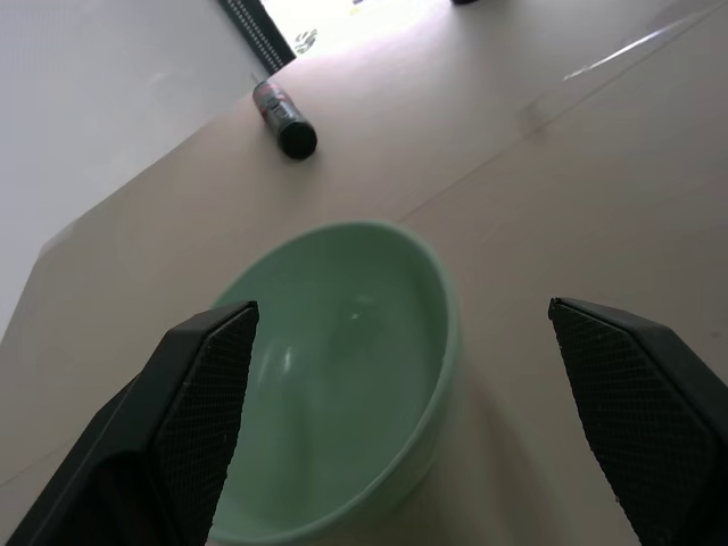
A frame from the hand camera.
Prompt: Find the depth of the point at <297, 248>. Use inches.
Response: 8.5

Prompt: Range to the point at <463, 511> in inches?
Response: 6.0

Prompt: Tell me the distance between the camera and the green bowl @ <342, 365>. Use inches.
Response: 8.1

